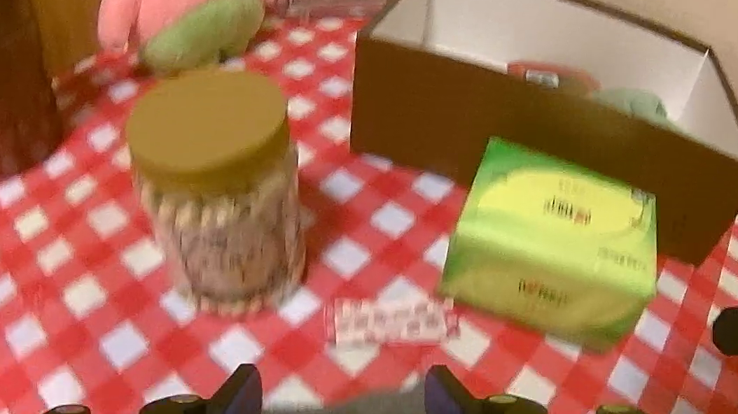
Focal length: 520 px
Counting items across the picture from one side, which side, right or left, should you count from for the small packet seen at <355, 322> to be counted after the green tissue pack? -> Right.
If I tell a helper to swap the small packet seen at <355, 322> with the jar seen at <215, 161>, in which direction would they carry the small packet seen at <355, 322> across the image, left or right? -> Left.
Would the claim 'the green tissue pack sits to the left of the jar from the camera's view' be accurate? -> No.
After turning the picture upside down, would the jar end up nearer the top edge than the small packet seen at <355, 322>? -> No.
